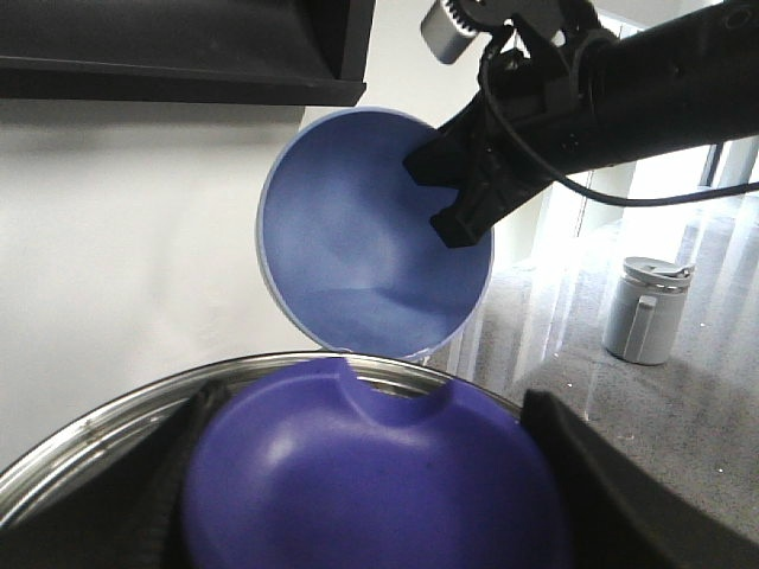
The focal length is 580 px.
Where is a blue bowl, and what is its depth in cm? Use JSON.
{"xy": [357, 266], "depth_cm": 37.6}
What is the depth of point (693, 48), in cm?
24.5
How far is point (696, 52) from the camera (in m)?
0.24
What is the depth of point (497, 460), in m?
0.10
